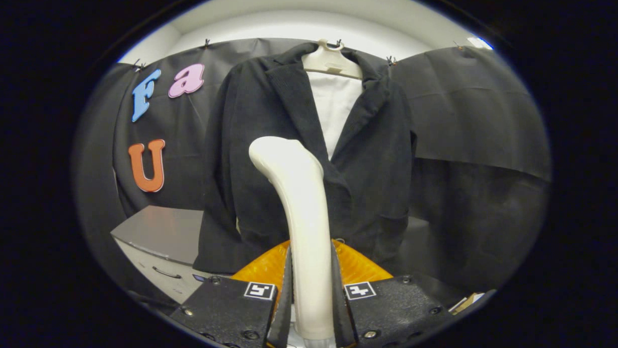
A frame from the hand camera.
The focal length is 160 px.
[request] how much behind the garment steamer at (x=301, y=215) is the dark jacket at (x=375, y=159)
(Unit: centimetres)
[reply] 15.2
